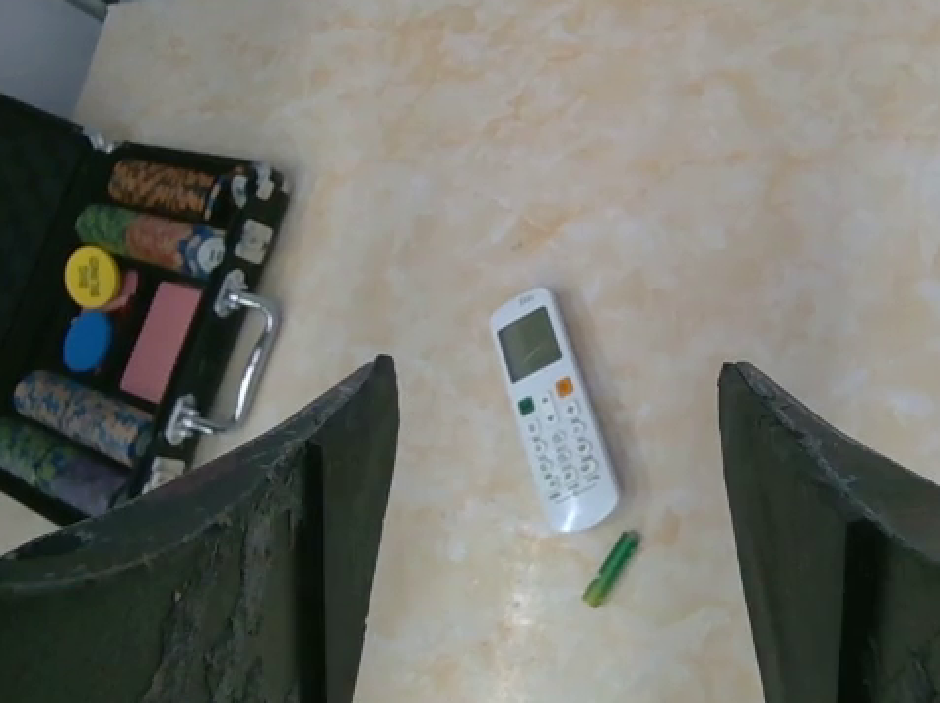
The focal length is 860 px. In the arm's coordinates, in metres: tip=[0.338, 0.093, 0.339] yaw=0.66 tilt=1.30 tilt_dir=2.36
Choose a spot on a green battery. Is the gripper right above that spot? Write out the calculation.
Green battery: at (623, 550)
Going straight down, the gripper lands at: (850, 534)
Error right in the image: about -0.119 m
Error up in the image: about -0.004 m
Image right, in the arm's axes = (cos(yaw), sin(yaw)) = (cos(0.66), sin(0.66)) = (0.790, 0.613)
Image up, in the arm's axes = (-sin(yaw), cos(yaw)) = (-0.613, 0.790)
Move = error right * image right + error up * image up = -0.119 * (0.790, 0.613) + (-0.004) * (-0.613, 0.790) = (-0.092, -0.076) m
Target = tip + move = (0.338, 0.093) + (-0.092, -0.076) = (0.246, 0.017) m
Length of the move = sqrt((-0.092)^2 + (-0.076)^2) = 0.119 m
Lined up (within 0.02 m)? 0.119 >= 0.02, so no
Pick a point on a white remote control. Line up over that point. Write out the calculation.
White remote control: at (558, 430)
Going straight down, the gripper lands at: (850, 534)
Error right in the image: about -0.151 m
Error up in the image: about 0.061 m
Image right, in the arm's axes = (cos(yaw), sin(yaw)) = (cos(0.66), sin(0.66)) = (0.790, 0.613)
Image up, in the arm's axes = (-sin(yaw), cos(yaw)) = (-0.613, 0.790)
Move = error right * image right + error up * image up = -0.151 * (0.790, 0.613) + 0.061 * (-0.613, 0.790) = (-0.157, -0.044) m
Target = tip + move = (0.338, 0.093) + (-0.157, -0.044) = (0.181, 0.049) m
Length of the move = sqrt((-0.157)^2 + (-0.044)^2) = 0.163 m
Lined up already (within 0.02 m)? 0.163 >= 0.02, so no
